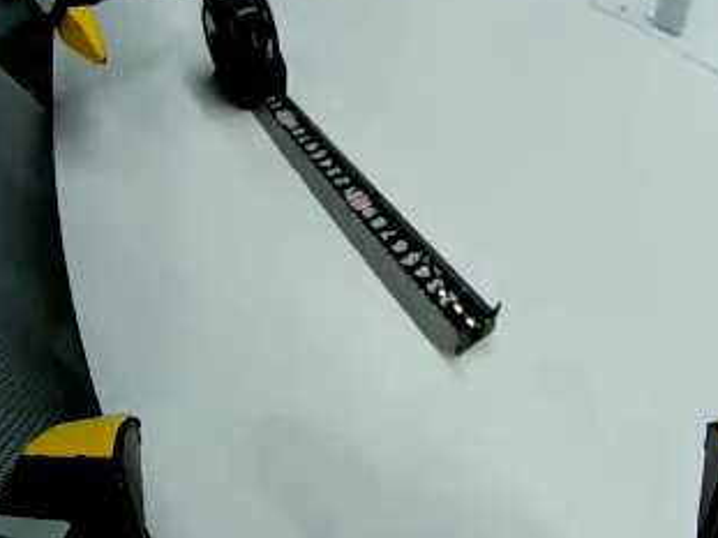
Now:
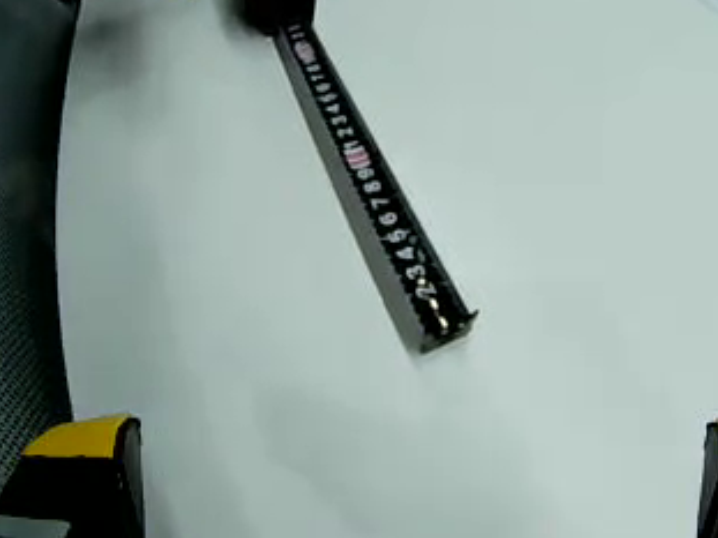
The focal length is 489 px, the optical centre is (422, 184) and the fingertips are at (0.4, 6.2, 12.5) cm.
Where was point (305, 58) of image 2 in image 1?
[289, 124]
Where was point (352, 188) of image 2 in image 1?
[360, 226]
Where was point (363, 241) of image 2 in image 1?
[380, 269]
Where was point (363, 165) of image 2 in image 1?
[365, 205]
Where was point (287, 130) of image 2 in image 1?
[284, 188]
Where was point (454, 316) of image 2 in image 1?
[479, 315]
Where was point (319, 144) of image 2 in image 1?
[319, 195]
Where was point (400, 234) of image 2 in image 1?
[414, 257]
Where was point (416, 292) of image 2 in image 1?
[440, 302]
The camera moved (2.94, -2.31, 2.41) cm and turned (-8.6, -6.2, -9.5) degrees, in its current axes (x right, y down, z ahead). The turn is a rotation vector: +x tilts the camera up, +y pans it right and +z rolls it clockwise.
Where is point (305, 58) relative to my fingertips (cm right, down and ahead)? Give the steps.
Same point in image 1: (289, 124)
Lens distortion: small
With the camera's turn undone = (289, 124) rotated by (8.6, 6.2, 9.5) degrees = (359, 33)
Disparity in x = 359 - 305 = 54 px
Pixels from centre = 359 - 422 = -63 px
Depth = (focal length × move right - pixels from centre × move ahead) / disparity = (489 × 2.94 - (-63) × 2.41) / 54 = (1437.66 - (-151.83)) / 54 = 1589.49 / 54 = 29.4 cm
Right of the camera ≈ -7.3 cm
Down from the camera ≈ -7.9 cm
From the fingertips = (right, down, depth) - fingertips = (-7.3, -7.9, 29.4) - (0.4, 6.2, 12.5) = (-7.7, -14.1, 16.9) cm
Between the fingers? no
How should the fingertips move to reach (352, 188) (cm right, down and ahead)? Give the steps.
Same point in image 1: (360, 226)
Lens distortion: small
With the camera's turn undone = (360, 226) rotated by (8.6, 6.2, 9.5) degrees = (413, 146)
Disparity in x = 413 - 352 = 61 px
Pixels from centre = 413 - 422 = -9 px
Depth = (focal length × move right - pixels from centre × move ahead) / disparity = (489 × 2.94 - (-9) × 2.41) / 61 = (1437.66 - (-21.69)) / 61 = 1459.35 / 61 = 23.9 cm
Right of the camera = (x - centre x) × depth / focal length = (352 - 422) × 23.9 / 489 = -3.4 cm
Down from the camera = (y - centre y) × depth / focal length = (188 - 184) × 23.9 / 489 = 0.2 cm
From the fingertips = (right, down, depth) - fingertips = (-3.4, 0.2, 23.9) - (0.4, 6.2, 12.5) = (-3.8, -6.0, 11.4) cm
Between the fingers? no
